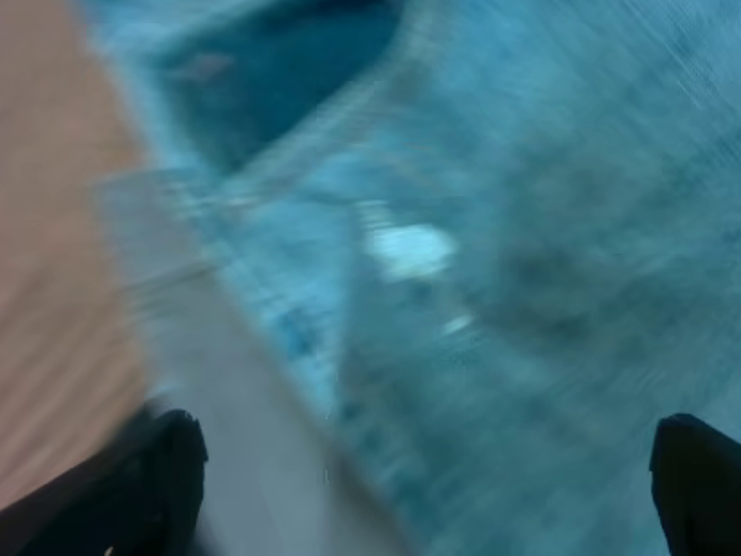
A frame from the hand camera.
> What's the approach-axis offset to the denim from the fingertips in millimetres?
roughly 80 mm
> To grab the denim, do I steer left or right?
right
